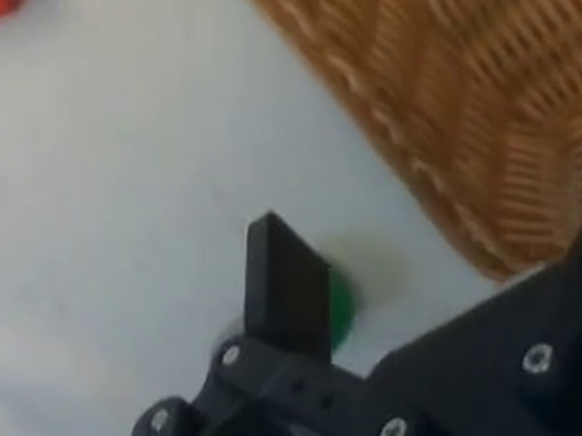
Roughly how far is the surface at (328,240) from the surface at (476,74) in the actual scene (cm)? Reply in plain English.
As the crow flies, the surface at (328,240) to the surface at (476,74) is 10 cm.
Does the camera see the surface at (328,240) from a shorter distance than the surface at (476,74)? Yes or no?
No.
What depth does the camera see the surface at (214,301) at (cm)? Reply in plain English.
The camera is separated from the surface at (214,301) by 51 cm.
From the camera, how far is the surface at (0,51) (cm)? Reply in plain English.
The surface at (0,51) has a depth from the camera of 45 cm.
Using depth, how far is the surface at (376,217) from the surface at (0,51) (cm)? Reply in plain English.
The segment joining the surface at (376,217) and the surface at (0,51) has a length of 16 cm.
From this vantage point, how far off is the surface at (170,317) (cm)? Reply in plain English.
The range from the camera to the surface at (170,317) is 52 cm.
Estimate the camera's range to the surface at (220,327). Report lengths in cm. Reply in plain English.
In camera coordinates, the surface at (220,327) has a depth of 52 cm.
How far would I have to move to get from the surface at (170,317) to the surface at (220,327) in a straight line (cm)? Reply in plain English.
The segment joining the surface at (170,317) and the surface at (220,327) has a length of 2 cm.
